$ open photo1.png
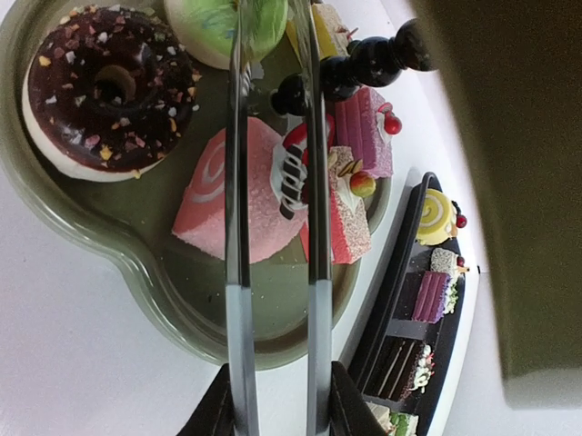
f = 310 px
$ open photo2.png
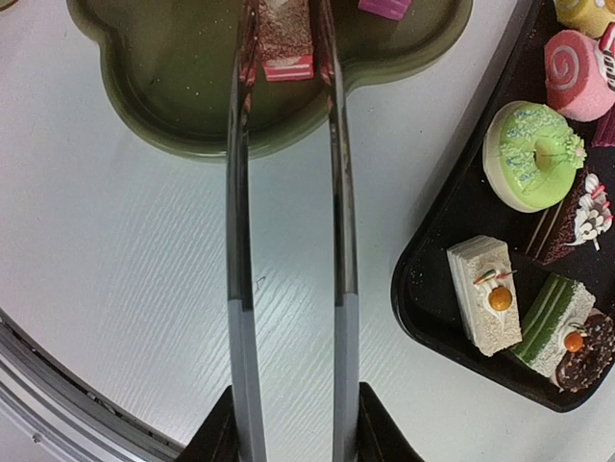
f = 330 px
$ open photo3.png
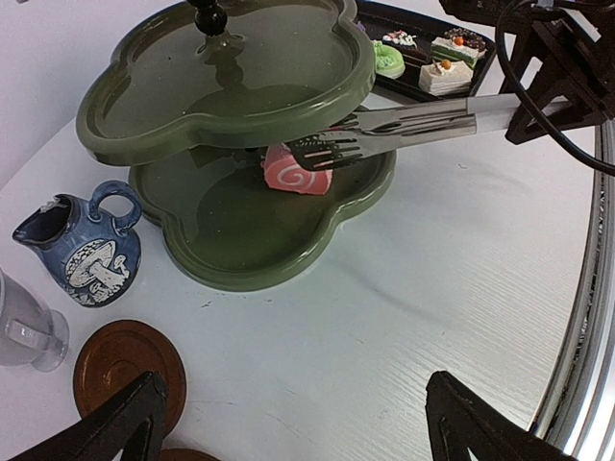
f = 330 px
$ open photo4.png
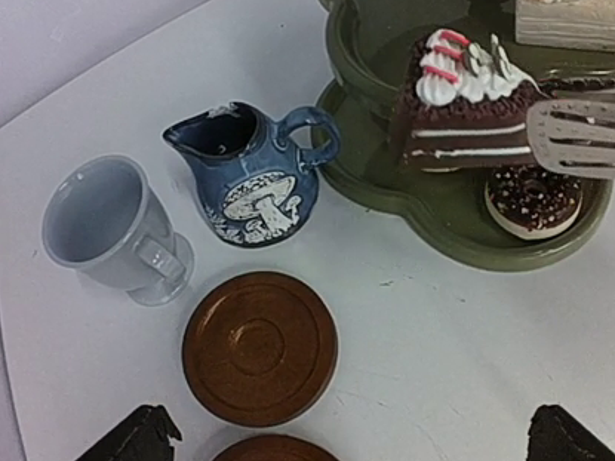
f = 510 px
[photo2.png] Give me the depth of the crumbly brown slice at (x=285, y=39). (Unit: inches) The crumbly brown slice at (x=285, y=39) appears at a camera distance of 5.5 inches.
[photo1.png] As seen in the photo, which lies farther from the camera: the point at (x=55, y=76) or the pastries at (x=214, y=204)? Between the point at (x=55, y=76) and the pastries at (x=214, y=204), the one lying at greater depth is the pastries at (x=214, y=204).
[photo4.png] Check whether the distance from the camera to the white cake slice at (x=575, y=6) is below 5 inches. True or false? False
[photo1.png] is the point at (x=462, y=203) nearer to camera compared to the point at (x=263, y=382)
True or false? False
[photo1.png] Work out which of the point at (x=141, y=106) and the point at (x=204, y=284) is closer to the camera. Of the point at (x=141, y=106) and the point at (x=204, y=284), the shallower in depth is the point at (x=141, y=106).
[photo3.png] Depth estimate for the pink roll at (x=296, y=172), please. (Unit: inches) The pink roll at (x=296, y=172) lies at roughly 10.9 inches from the camera.
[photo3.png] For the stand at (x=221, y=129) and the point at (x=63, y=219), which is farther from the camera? When the stand at (x=221, y=129) and the point at (x=63, y=219) are compared by camera distance, the farther is the point at (x=63, y=219).
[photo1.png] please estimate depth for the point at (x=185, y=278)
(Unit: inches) Judging by eye, the point at (x=185, y=278) is 5.0 inches from the camera.
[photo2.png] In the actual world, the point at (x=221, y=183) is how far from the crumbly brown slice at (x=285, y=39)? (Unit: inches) The direct distance between the point at (x=221, y=183) and the crumbly brown slice at (x=285, y=39) works out to 3.5 inches.
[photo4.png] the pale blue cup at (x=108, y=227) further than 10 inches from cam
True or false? True
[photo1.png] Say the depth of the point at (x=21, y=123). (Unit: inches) The depth of the point at (x=21, y=123) is 3.0 inches.
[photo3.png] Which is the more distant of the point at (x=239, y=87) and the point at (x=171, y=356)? Given the point at (x=239, y=87) and the point at (x=171, y=356), the farther one from the lens is the point at (x=171, y=356).
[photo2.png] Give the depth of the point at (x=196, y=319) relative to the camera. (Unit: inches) Seen from the camera, the point at (x=196, y=319) lies at a depth of 7.9 inches.
